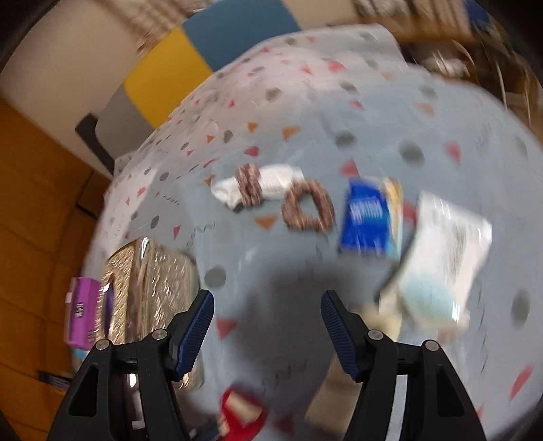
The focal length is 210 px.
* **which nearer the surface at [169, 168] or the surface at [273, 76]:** the surface at [273, 76]
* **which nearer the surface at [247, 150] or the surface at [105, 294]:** the surface at [105, 294]
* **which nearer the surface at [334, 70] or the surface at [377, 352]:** the surface at [377, 352]
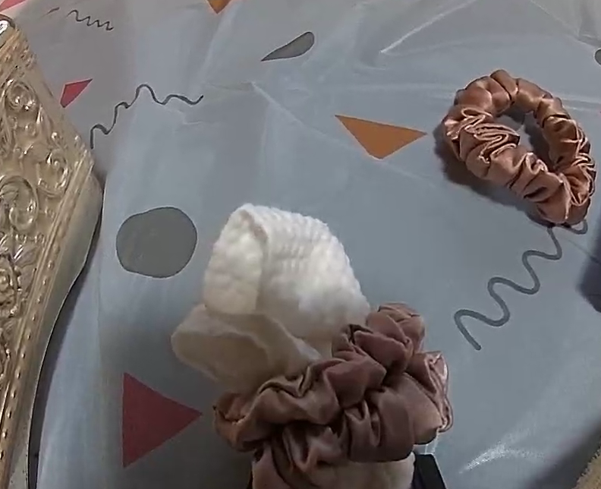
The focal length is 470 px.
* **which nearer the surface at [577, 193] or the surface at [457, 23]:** the surface at [577, 193]
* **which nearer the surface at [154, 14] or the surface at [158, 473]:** the surface at [158, 473]
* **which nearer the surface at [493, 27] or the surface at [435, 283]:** the surface at [435, 283]
